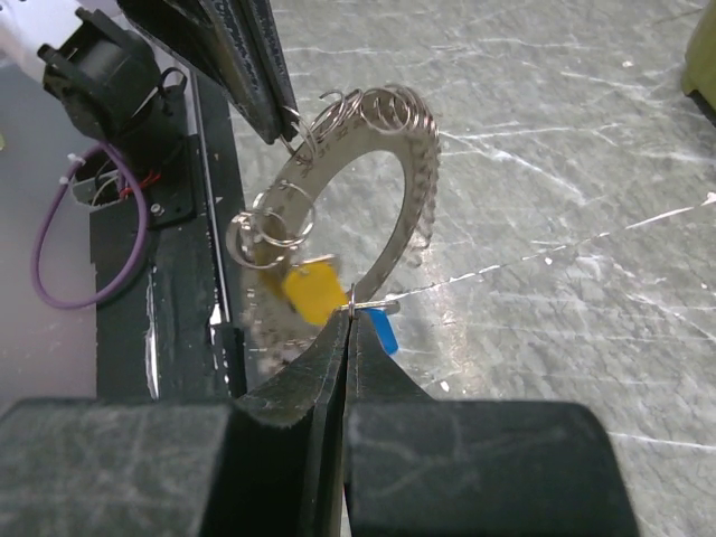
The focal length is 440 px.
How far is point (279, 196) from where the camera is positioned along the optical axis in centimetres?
16.5

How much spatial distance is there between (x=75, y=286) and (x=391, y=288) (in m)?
0.313

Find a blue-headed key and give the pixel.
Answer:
[380, 331]

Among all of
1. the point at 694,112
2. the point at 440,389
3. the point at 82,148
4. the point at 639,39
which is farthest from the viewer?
the point at 82,148

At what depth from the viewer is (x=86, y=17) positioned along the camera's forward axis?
359 millimetres

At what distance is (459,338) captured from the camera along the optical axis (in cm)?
36.3

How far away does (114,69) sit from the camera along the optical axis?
37.3 centimetres

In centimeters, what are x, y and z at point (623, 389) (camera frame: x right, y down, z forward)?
(19.4, 9.3, 32.9)

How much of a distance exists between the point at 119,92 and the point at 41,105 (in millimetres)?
279

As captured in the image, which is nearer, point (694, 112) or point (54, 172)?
point (694, 112)

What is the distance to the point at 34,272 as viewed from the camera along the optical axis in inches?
17.45

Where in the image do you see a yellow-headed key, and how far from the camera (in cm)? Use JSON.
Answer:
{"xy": [312, 288], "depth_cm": 18.1}

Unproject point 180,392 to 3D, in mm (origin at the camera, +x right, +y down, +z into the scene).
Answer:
(-158, 107, 373)

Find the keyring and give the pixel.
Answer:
(395,168)

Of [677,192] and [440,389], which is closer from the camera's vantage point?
[440,389]

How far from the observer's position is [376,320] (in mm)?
151

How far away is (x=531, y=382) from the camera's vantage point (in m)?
0.341

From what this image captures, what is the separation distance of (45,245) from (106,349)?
0.155 m

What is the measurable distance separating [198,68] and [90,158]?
0.439m

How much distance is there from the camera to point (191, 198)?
17.92 inches
